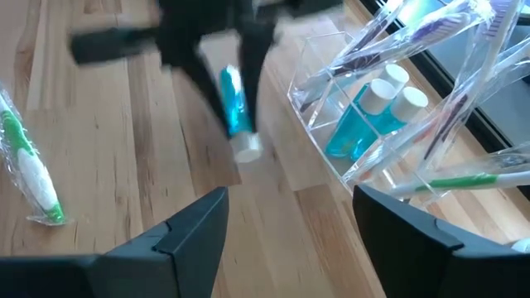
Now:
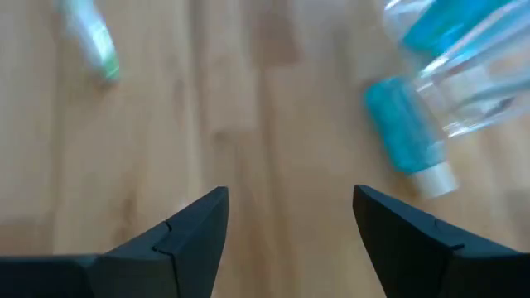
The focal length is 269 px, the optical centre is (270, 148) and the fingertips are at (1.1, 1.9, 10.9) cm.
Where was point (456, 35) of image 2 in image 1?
[362, 147]
